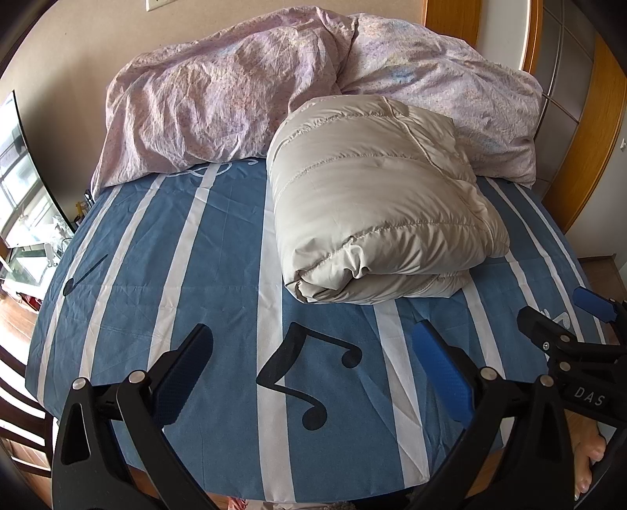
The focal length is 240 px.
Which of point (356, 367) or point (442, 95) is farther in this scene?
point (442, 95)

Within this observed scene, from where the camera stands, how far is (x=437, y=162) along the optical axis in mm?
251

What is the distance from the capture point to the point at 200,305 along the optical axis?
26.1 centimetres

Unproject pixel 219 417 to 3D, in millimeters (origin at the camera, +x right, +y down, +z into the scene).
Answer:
(-91, 159, 183)

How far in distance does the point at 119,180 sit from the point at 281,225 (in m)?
0.483

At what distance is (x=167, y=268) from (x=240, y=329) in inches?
5.75

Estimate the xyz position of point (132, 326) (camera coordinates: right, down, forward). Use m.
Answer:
(-0.227, 0.090, 0.233)

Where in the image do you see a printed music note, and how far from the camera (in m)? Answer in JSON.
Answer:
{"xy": [287, 354], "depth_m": 0.230}

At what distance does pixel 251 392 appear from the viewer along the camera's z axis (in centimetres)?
20.4

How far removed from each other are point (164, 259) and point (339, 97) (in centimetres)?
34.4

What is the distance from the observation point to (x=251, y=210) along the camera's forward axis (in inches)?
14.31

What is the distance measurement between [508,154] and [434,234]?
0.513 meters

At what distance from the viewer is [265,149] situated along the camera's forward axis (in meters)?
0.429

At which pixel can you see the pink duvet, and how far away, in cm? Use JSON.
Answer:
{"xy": [220, 98], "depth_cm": 35.8}

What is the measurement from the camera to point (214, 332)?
24.1cm

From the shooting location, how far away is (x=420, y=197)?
0.188 m

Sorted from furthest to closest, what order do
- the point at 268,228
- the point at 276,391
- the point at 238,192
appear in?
the point at 238,192, the point at 268,228, the point at 276,391

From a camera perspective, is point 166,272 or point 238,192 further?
point 238,192

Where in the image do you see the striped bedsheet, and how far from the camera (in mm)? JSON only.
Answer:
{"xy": [188, 275], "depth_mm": 287}

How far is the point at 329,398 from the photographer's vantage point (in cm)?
20.2
